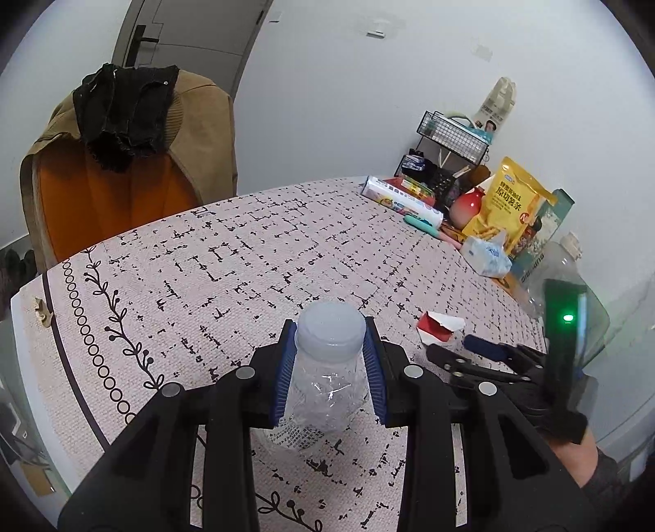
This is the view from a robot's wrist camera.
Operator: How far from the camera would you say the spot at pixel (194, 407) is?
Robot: Maybe 6.2 cm.
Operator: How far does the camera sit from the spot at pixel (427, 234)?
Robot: About 53.0 cm.
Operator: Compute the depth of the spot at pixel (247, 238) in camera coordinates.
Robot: Around 29.6 cm.
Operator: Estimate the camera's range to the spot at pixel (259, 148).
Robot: Roughly 137.1 cm.
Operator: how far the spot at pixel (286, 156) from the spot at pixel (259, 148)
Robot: About 23.1 cm apart.
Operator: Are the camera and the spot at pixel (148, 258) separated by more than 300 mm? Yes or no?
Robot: no
